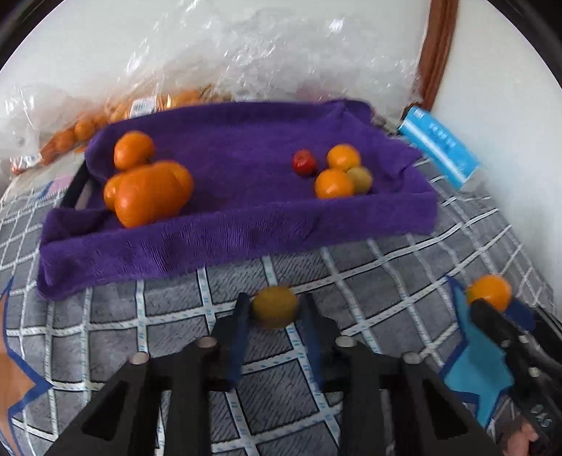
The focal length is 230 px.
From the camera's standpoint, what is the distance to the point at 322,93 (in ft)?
1.015

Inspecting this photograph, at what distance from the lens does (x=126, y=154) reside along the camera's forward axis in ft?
0.517

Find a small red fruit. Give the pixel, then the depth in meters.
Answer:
(303,162), 0.195 meters

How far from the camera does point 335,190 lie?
16.5 cm

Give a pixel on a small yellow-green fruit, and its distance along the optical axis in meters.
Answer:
(274,306), 0.105 meters

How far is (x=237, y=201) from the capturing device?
173mm

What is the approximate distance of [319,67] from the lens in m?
0.268

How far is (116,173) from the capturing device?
0.181 m

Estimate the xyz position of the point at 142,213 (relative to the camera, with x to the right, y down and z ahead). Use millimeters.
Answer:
(-72, -9, 102)

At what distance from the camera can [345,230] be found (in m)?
0.155

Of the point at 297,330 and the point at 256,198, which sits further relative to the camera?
the point at 256,198

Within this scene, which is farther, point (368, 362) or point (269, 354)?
point (269, 354)

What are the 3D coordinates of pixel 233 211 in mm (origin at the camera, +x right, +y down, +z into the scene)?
(-25, -9, 120)

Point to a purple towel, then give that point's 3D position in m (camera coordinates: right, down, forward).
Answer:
[241, 240], at (-0.023, 0.007, 0.129)

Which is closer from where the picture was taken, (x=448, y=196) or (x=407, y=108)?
(x=448, y=196)

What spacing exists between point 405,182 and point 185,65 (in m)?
0.353

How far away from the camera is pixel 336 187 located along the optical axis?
0.165 metres

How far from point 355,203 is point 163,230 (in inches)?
4.70

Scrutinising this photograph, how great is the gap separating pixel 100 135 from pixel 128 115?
0.361 feet

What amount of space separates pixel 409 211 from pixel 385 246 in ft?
0.121
